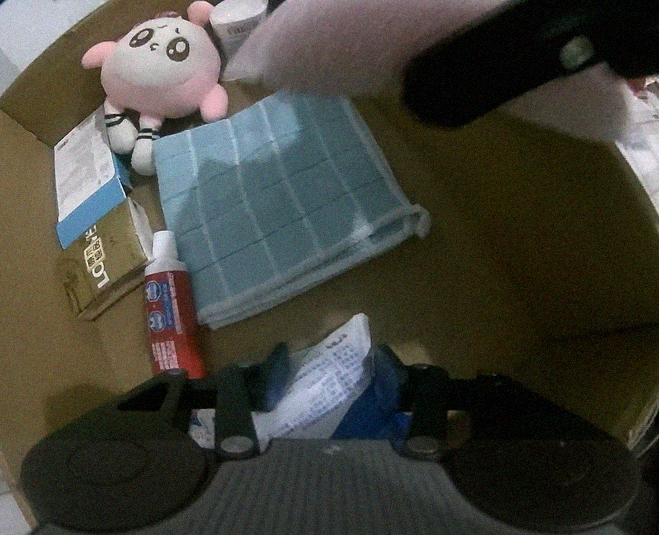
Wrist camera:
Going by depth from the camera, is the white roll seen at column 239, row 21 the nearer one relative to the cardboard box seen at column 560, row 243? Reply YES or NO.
NO

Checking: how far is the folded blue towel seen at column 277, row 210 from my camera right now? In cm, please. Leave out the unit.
18.4

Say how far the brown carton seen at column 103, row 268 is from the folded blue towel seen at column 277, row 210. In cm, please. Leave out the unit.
11.4

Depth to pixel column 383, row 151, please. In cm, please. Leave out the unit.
20.6

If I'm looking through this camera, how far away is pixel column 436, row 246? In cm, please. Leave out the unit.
19.1

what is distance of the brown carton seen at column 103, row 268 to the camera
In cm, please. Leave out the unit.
16.0

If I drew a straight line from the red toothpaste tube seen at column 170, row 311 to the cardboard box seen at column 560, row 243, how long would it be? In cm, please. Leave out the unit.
21.4

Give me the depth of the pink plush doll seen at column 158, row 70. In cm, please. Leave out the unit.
16.0

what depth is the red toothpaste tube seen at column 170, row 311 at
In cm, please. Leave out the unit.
16.0

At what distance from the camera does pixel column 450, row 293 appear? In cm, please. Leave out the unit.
18.4

